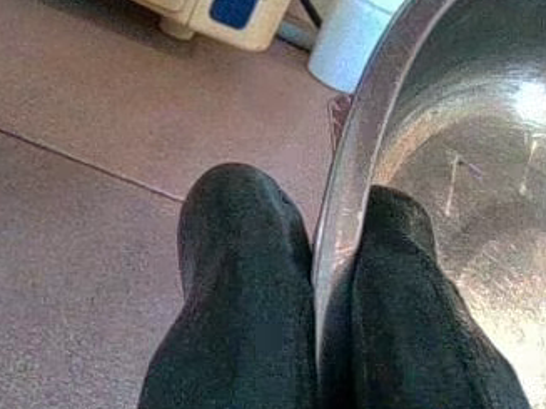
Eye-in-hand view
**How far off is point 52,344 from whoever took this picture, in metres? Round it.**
That's 0.17 m.

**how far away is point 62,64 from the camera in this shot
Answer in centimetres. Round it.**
Roughly 27 cm from the viewpoint.

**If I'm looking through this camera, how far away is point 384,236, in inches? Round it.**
3 in.

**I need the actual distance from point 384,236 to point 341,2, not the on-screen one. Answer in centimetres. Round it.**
31 cm

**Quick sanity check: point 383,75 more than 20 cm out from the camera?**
nope

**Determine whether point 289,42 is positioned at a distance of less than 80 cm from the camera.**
yep

